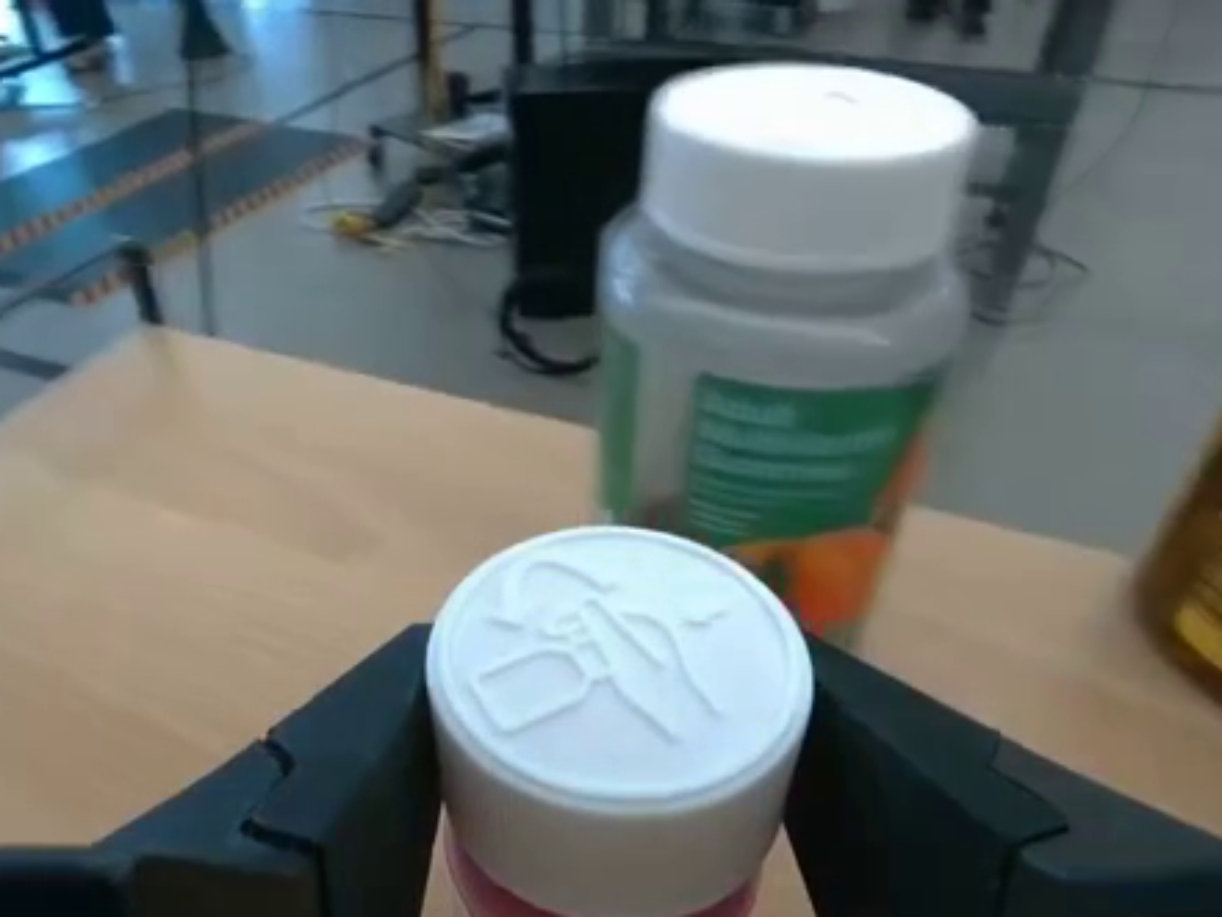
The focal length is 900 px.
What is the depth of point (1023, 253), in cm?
226.5
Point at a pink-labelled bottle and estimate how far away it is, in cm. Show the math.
Position in the image: (616, 735)
Endpoints: (441, 761), (796, 761)
Span in pixels = 796 - 441 = 355 px
Actual span ≈ 3.2 cm
Depth = focal length · actual span / span in pixels = 900 · 3.2 / 355 = 8.1 cm
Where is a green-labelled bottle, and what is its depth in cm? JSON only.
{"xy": [799, 331], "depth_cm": 13.8}
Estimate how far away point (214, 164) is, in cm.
317.2
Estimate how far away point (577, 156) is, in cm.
199.3
